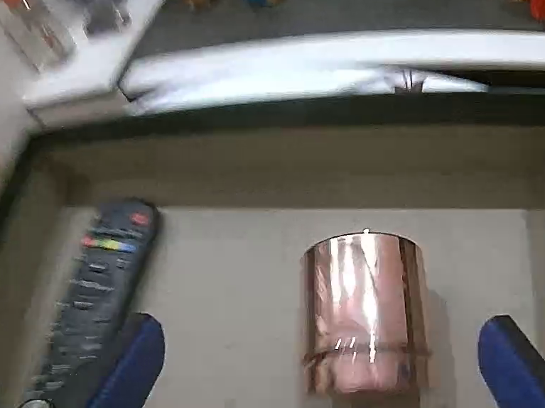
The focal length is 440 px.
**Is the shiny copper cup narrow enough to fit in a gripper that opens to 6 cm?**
Yes

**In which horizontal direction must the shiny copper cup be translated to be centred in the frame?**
Left

